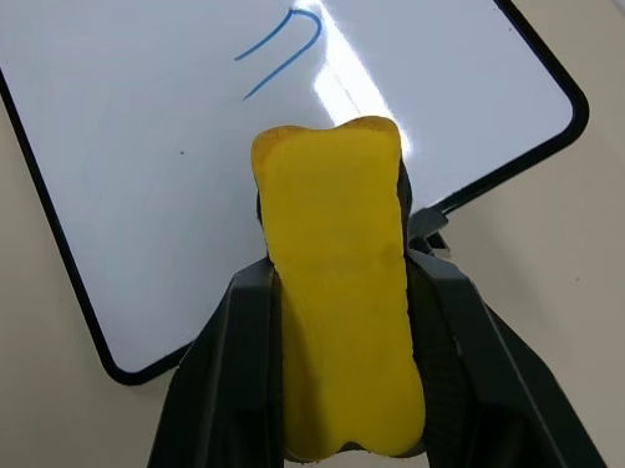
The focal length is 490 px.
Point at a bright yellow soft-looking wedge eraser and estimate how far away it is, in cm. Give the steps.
Position in the image: (330, 209)
Edges: (324, 129), (352, 442)
Apparent span = sqrt((352 - 324)^2 + (442 - 129)^2) = 314 px
Real span ≈ 5.5 cm
Distance = focal length * real span / apparent span = 490 * 5.5 / 314 = 8.6 cm
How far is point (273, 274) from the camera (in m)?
0.085
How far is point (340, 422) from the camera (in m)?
0.078
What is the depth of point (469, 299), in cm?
7.4
